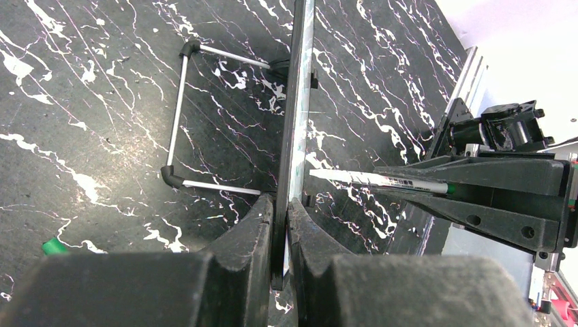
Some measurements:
Query: Which sideways error, right or left from the camera's view, does the gripper have when the thin white shaft seen at x=205, y=48 is the reference? Format: JSON
Result: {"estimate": "right"}
Query: If a vertical line swept across the image from left to right, which would it hit last: the small green cap seen at x=51, y=245 or the thin white shaft seen at x=205, y=48? Format: JSON
Result: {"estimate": "the thin white shaft"}
Query: Tearing strips off a print of this image starting at its bottom, which of the small green cap seen at x=51, y=245 or the thin white shaft seen at x=205, y=48 is torn away first? Format: JSON
Result: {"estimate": "the small green cap"}
Query: Suppose a light puff of air blows the marker seen at x=356, y=177 slightly toward the camera's left. Do the marker seen at x=356, y=177 and the small green cap seen at x=51, y=245 end up further apart or closer together? Format: JSON
Result: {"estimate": "closer together"}
